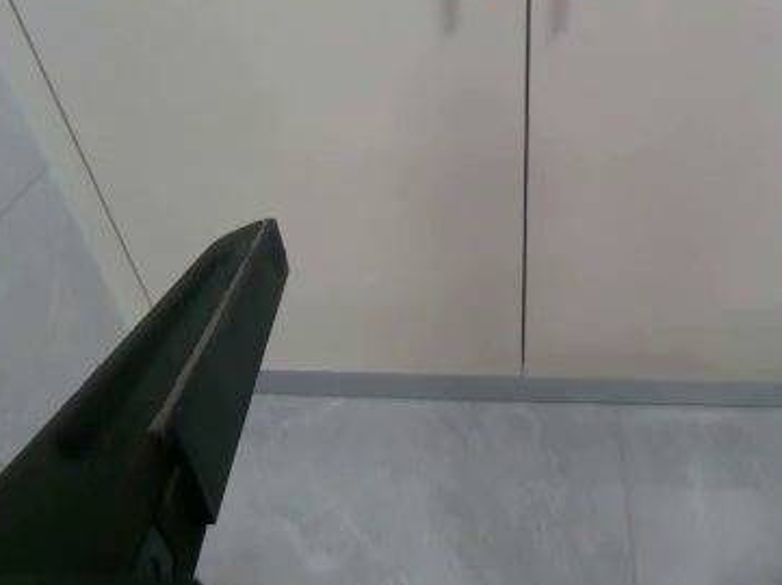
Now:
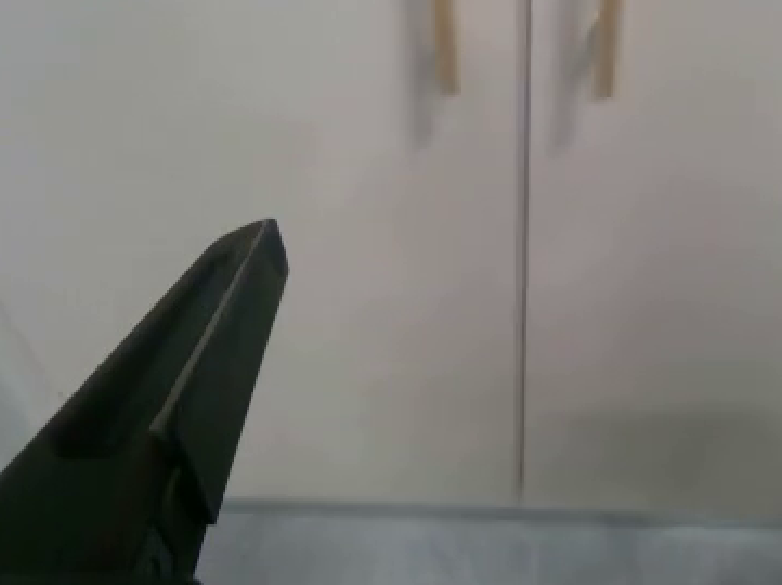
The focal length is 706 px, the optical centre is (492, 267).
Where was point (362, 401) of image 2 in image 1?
[394, 265]
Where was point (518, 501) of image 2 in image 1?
[522, 370]
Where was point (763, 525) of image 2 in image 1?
[731, 405]
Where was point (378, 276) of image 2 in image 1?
[412, 145]
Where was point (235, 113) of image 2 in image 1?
[311, 4]
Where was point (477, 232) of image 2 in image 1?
[491, 105]
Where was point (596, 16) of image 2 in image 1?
out of view
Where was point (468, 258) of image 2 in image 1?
[483, 129]
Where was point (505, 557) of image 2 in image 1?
[509, 431]
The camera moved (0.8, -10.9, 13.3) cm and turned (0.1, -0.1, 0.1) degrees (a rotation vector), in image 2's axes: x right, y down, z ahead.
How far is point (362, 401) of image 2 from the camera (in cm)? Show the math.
Match in image 1: (394, 265)
Lens distortion: small
Without the rotation = (394, 265) rotated by (-0.1, 0.1, -0.1) degrees = (395, 266)
Disparity in y = 266 − 401 = -135 px
Pixels from centre = 266 − 267 = -1 px
Depth = (focal length × move down − pixels from centre × move ahead) / disparity = (706 × (-10.9) − (-1) × 13.3) / (-135) = (-7695.4 − (-13.3)) / (-135) = -7682.1 / (-135) = 56.9 cm
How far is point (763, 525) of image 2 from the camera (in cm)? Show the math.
Match in image 1: (731, 405)
Lens distortion: small
Without the rotation = (731, 405) rotated by (-0.1, 0.1, -0.1) degrees = (733, 406)
Disparity in y = 406 − 525 = -119 px
Pixels from centre = 406 − 267 = 139 px
Depth = (focal length × move down − pixels from centre × move ahead) / disparity = (706 × (-10.9) − 139 × 13.3) / (-119) = (-7695.4 − 1848.7) / (-119) = -9544.1 / (-119) = 80.2 cm
